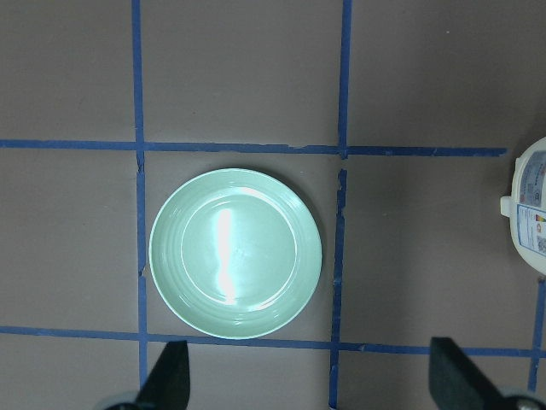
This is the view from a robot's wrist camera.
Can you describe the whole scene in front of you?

I'm looking down at a grey surface divided into sections by blue lines, with a shiny, pale green round plate lying in one of them. A white object with a label is partly visible at the right edge. The dark tips of my gripper show at the bottom of the view.

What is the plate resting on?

A grey surface with blue lines

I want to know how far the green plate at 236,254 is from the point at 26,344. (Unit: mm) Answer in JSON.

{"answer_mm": 313}

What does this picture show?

It shows a pale green plate on a grey surface marked with a grid of blue lines, with part of a white object at the right edge.

